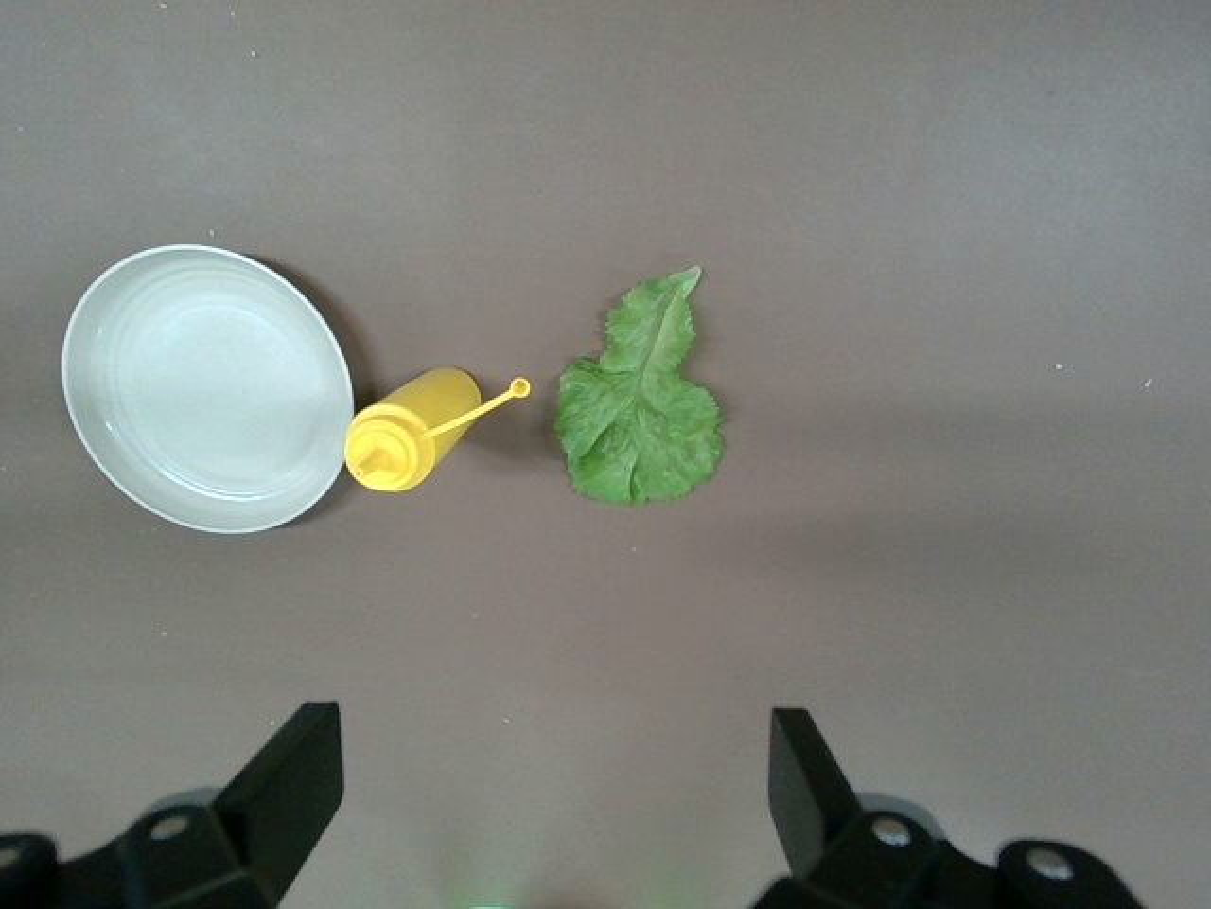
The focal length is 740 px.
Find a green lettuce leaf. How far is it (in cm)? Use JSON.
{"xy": [636, 427], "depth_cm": 50.2}
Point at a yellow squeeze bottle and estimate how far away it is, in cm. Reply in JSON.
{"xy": [398, 440], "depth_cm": 36.6}
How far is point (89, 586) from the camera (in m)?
0.564
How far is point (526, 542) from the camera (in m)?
0.544
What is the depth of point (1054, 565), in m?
0.540
